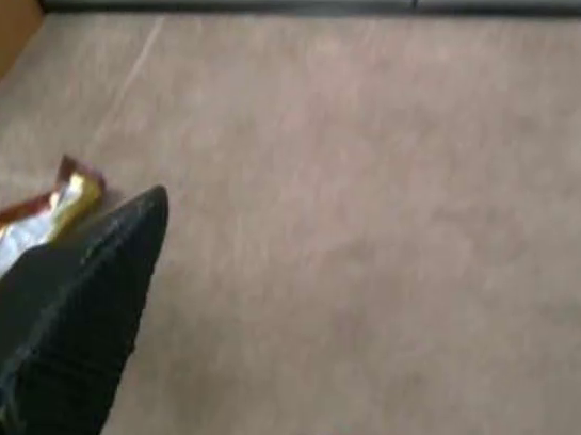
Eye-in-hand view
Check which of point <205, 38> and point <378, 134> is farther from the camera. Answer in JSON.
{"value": "point <205, 38>"}
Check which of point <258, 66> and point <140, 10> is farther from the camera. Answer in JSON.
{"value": "point <140, 10>"}
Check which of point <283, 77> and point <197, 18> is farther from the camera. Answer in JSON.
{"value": "point <197, 18>"}
